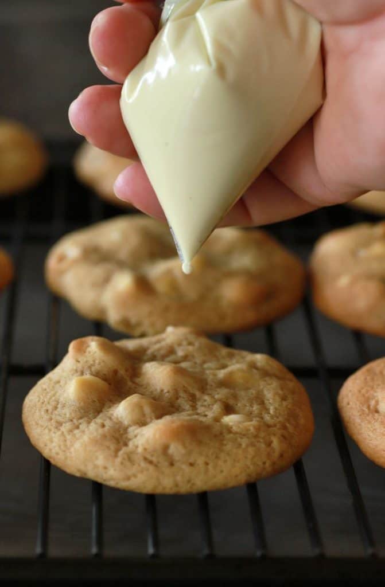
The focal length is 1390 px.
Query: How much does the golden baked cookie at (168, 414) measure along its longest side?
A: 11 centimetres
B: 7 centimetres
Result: B
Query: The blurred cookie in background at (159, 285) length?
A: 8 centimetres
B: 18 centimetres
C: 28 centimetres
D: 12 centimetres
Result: A
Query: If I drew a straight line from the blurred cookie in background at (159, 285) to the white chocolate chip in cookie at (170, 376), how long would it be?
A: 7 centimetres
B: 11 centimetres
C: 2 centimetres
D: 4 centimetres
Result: A
